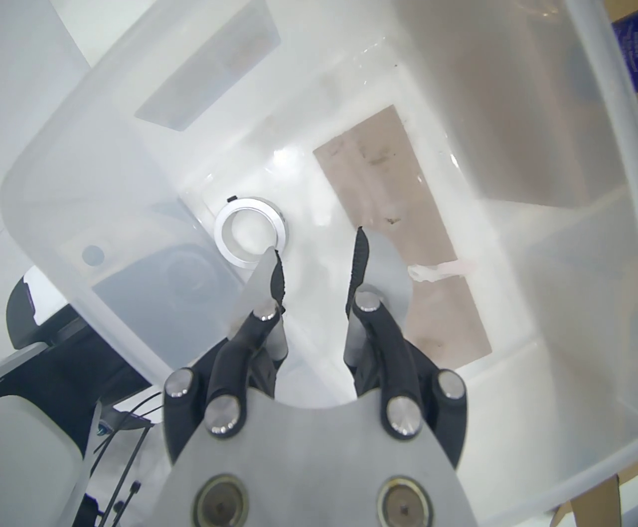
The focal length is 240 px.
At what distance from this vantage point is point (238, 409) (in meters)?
0.057

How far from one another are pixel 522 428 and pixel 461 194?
0.265 m

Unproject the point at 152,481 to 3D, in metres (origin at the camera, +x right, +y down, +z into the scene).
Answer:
(-0.926, 1.272, 1.207)

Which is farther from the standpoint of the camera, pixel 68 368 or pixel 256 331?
pixel 68 368

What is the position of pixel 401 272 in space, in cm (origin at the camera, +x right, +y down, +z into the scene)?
(3.4, 0.8, 9.7)

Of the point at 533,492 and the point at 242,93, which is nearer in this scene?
the point at 242,93

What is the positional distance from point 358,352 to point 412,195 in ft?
0.402

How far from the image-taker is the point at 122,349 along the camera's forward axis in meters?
0.089

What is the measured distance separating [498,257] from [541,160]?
0.310 feet

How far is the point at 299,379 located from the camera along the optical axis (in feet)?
0.608

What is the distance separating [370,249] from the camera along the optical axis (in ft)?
0.343

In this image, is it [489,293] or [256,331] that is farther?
[489,293]

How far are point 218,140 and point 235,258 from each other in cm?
7.9

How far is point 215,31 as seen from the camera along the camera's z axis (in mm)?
71

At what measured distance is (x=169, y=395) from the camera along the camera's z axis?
0.211ft

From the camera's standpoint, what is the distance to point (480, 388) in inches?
8.52

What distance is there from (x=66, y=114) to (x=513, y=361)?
1.065ft

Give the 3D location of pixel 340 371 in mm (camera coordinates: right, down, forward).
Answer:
(20, 103, 208)

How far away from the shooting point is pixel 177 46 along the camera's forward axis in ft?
0.222

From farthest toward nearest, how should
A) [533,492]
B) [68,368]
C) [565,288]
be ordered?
[68,368]
[533,492]
[565,288]

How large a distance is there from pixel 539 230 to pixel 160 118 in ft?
0.661

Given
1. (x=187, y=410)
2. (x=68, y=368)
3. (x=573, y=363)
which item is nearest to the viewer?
(x=187, y=410)

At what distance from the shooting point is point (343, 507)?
0.144 feet
